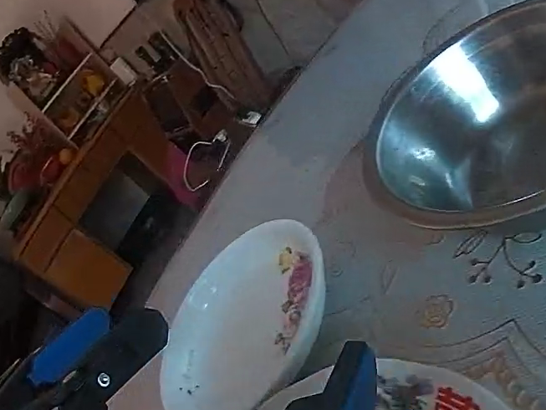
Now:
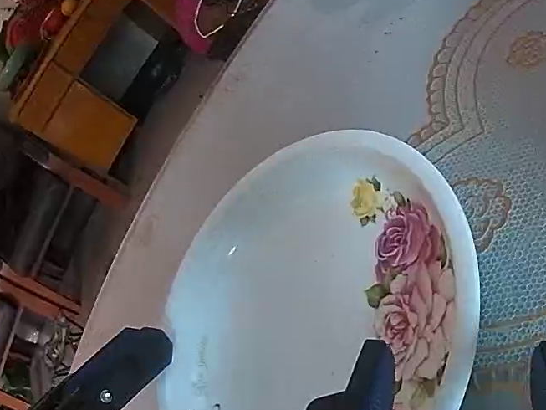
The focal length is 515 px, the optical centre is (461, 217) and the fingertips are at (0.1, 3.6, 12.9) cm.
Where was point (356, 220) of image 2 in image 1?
[279, 271]
